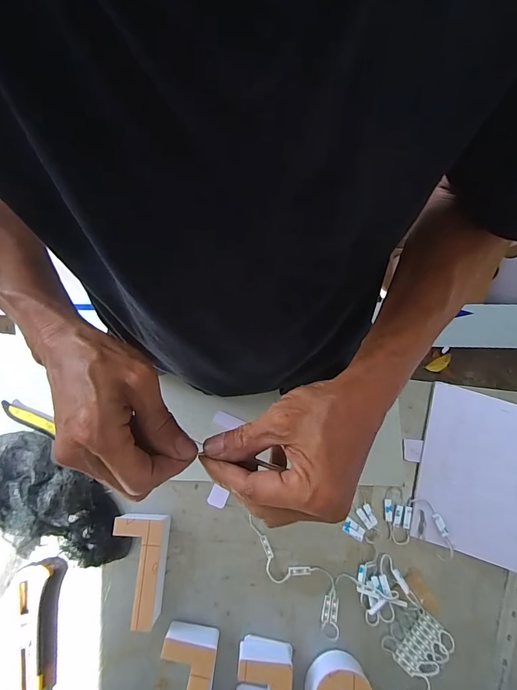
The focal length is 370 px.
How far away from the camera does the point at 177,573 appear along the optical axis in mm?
454

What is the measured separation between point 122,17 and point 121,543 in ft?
1.603

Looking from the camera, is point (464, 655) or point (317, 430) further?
point (464, 655)

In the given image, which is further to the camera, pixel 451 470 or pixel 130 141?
pixel 451 470

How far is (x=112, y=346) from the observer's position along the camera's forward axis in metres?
0.252

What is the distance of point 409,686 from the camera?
418mm

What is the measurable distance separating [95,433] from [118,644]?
14.53 inches

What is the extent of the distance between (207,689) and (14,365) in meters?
1.203

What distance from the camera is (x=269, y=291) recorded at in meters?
0.289

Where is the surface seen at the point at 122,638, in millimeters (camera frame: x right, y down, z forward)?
(-158, 340, 434)

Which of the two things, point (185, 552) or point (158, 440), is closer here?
point (158, 440)

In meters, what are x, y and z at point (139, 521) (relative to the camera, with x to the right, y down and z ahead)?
(-0.136, 0.203, 0.431)

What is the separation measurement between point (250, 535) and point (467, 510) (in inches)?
10.60

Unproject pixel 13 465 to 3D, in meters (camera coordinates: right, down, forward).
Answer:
(-0.285, 0.140, 0.436)

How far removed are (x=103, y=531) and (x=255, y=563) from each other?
186 millimetres

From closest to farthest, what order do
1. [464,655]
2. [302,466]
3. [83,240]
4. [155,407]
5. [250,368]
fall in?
1. [302,466]
2. [155,407]
3. [83,240]
4. [250,368]
5. [464,655]

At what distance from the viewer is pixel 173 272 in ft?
0.847

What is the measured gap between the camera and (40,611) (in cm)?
42.6

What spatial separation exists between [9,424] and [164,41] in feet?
4.398

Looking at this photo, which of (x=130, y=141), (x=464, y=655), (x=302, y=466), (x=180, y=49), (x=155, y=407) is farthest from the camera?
(x=464, y=655)

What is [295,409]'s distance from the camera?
241 millimetres

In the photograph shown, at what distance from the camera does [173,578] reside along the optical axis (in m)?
0.452

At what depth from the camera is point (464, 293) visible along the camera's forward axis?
0.293 meters
